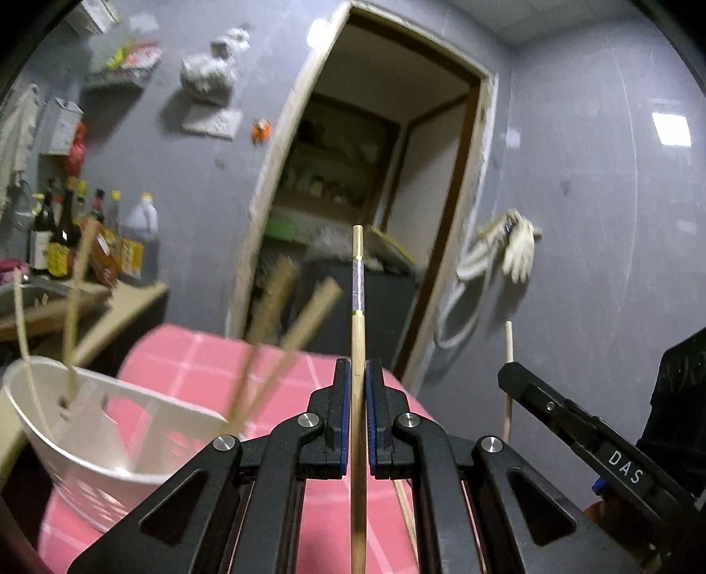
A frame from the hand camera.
banded chopstick (x, y) ... (358, 336)
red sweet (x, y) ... Not in frame
